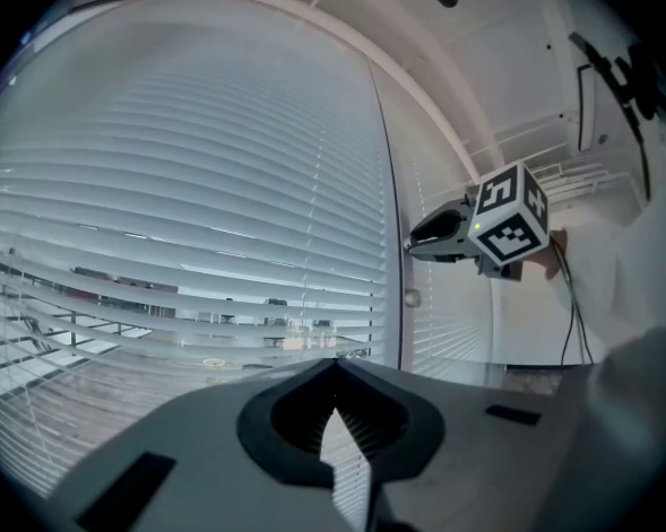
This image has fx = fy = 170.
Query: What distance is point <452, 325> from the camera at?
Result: 18.5 inches
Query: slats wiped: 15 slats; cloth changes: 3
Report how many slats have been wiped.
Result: 15 slats have been wiped.
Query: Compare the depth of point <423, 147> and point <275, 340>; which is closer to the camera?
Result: point <275, 340>
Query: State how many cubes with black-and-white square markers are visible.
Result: There is one cube with black-and-white markers.
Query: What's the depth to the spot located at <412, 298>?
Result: 11.3 inches
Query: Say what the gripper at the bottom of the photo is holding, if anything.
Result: The gripper at the bottom isn't holding anything.
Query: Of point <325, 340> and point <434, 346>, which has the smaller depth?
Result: point <325, 340>
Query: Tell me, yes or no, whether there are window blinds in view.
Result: Yes, there are.
